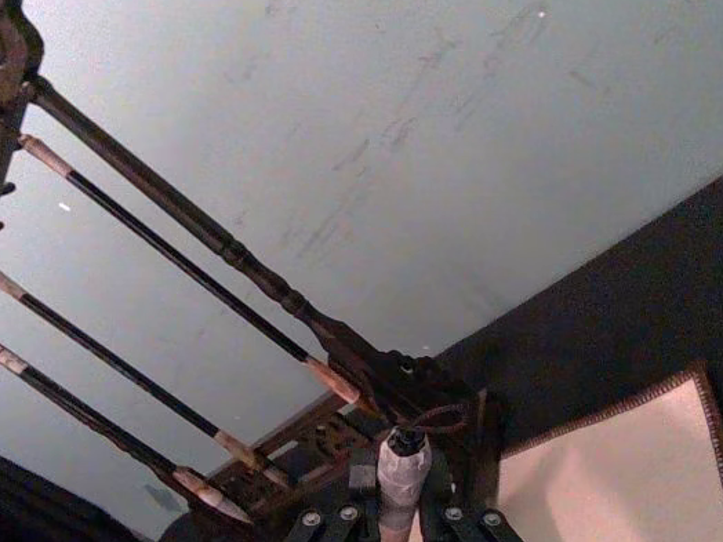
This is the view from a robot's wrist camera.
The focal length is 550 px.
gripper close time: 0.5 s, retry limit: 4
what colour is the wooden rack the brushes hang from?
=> dark brown
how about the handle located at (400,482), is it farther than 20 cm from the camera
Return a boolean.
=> False
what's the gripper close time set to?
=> 0.5 s
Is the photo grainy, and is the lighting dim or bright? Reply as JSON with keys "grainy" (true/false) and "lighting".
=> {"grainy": true, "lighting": "dim"}
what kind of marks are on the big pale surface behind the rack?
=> dark scuffs or smudges
